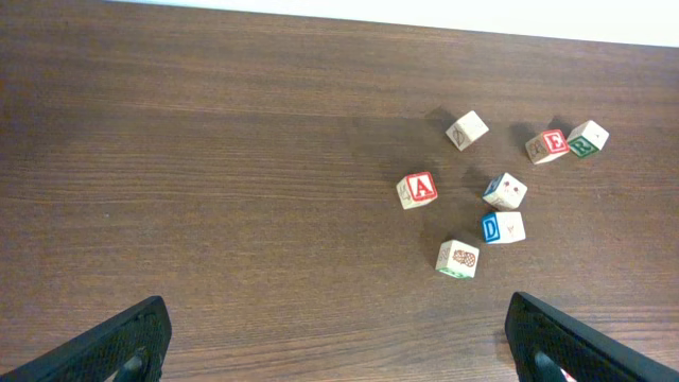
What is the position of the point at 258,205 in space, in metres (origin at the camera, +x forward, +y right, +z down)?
(0.367, -0.087, 0.014)

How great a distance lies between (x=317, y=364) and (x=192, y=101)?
31.2 cm

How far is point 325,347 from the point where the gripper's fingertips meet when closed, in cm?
26.5

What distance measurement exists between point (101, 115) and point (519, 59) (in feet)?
1.788

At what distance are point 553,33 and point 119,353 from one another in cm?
64.2

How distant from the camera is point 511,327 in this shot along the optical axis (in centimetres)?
9.3

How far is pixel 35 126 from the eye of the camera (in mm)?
353

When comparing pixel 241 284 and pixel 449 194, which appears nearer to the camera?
pixel 241 284

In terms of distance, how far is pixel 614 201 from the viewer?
446 millimetres

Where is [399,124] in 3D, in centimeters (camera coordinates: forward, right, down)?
(42.8, 7.3, -8.4)

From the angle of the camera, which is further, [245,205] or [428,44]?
[428,44]

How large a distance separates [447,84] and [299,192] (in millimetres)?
251

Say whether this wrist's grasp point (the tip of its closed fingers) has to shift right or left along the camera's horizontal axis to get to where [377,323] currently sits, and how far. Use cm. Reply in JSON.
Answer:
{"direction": "right", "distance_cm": 3.8}

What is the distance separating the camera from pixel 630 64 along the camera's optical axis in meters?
0.535

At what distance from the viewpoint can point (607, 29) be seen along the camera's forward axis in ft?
1.691

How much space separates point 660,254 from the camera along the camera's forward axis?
0.432m

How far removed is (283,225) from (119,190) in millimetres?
170

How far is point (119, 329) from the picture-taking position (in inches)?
2.91

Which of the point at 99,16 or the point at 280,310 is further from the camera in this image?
the point at 99,16

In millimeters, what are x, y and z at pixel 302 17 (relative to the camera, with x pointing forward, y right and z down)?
(454, -49, -231)

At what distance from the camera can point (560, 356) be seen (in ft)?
0.239

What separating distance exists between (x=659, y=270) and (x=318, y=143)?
1.473 ft

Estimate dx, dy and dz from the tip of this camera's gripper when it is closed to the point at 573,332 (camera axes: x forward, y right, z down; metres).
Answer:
(-0.023, 0.051, -0.004)

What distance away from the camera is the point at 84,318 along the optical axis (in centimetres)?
30.7

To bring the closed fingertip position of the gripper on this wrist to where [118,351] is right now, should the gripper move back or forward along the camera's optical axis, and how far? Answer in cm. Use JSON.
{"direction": "back", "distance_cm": 2.1}
